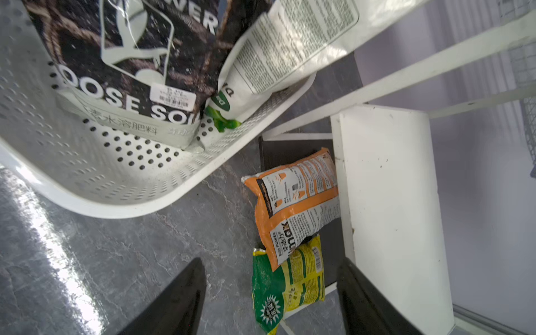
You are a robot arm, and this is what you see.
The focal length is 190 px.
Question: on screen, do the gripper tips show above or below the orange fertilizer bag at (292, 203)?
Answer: The gripper tips appear below the orange fertilizer bag at (292, 203) in the shot.

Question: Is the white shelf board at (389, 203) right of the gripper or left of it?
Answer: Right!

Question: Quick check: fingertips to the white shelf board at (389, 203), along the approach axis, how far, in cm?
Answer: About 10.7 centimetres.

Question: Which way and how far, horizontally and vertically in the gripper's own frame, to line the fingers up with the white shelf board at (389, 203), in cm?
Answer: To line the gripper up with the white shelf board at (389, 203) in its own frame, it should move 13.2 centimetres to the right and 4.3 centimetres down.

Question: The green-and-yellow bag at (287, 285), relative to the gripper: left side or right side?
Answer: Right!

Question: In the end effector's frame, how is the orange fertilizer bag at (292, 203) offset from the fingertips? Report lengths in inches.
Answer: The hand-frame displacement from the fingertips to the orange fertilizer bag at (292, 203) is 1.3 inches to the right, 3.6 inches down and 6.6 inches forward.

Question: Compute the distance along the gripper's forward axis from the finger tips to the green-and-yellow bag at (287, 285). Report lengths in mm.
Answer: About 112 millimetres, forward only.

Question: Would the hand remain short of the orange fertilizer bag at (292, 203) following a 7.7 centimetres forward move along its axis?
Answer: Yes.

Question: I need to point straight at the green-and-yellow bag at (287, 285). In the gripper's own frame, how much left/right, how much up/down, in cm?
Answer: In gripper coordinates, pointing the fingers straight at the green-and-yellow bag at (287, 285) calls for a shift of 2.5 centimetres to the right and 19.1 centimetres down.

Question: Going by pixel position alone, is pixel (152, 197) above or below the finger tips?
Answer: Pixel (152, 197) appears above the finger tips in the image.

